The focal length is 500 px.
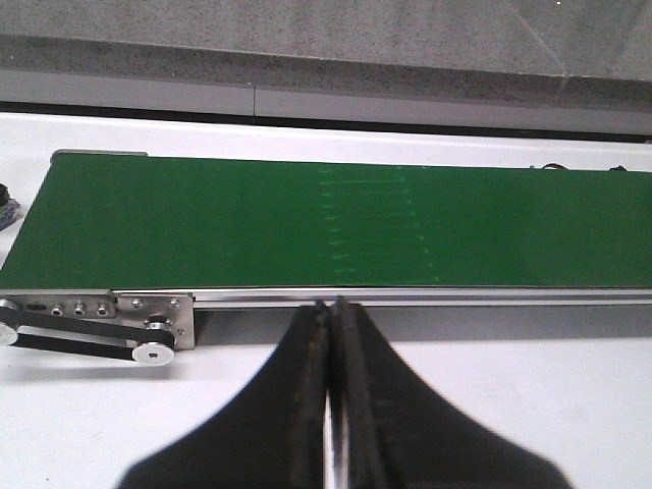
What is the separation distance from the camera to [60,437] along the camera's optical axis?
33.2 cm

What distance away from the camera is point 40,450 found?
0.324 metres

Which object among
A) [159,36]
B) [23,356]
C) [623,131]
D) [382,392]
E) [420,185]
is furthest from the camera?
[623,131]

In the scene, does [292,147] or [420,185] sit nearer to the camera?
[420,185]

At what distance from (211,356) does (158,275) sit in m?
0.081

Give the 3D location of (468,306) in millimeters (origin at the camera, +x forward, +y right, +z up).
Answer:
(391, 110, -66)

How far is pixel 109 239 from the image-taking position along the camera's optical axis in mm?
370

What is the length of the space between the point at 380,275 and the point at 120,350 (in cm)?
19.1

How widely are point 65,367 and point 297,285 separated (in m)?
0.181

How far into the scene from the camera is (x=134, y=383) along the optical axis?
365 mm

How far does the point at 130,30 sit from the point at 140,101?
80 mm

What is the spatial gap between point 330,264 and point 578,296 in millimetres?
195

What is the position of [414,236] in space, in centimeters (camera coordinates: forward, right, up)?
(40.8, 7.1, -1.2)

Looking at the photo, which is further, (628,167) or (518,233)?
(628,167)

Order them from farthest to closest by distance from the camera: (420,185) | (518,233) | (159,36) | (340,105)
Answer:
(340,105) > (159,36) > (420,185) > (518,233)

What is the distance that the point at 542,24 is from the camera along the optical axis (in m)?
0.713

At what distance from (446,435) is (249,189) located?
37.7cm

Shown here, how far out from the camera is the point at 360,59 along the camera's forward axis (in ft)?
1.866

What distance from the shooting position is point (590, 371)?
41.4 cm

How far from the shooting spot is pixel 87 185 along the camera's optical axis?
40.9 cm

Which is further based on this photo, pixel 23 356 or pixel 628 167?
pixel 628 167

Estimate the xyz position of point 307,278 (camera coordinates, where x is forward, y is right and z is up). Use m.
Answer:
(0.364, -0.014, -0.041)

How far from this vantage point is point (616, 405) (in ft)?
1.291
